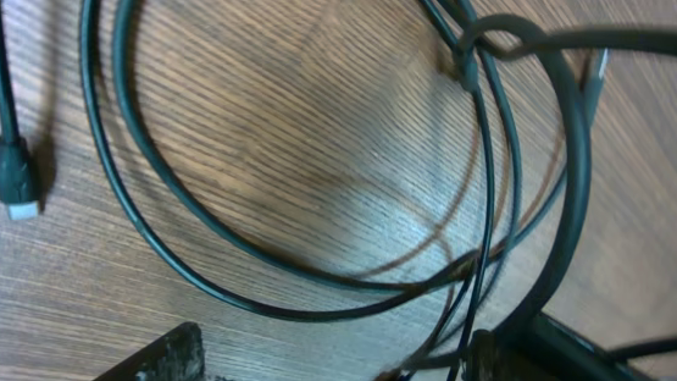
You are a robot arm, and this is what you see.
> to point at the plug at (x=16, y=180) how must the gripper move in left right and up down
left 3.6 inches, up 1.2 inches
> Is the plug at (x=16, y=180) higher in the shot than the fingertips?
yes
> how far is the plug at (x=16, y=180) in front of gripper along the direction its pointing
1.3 inches
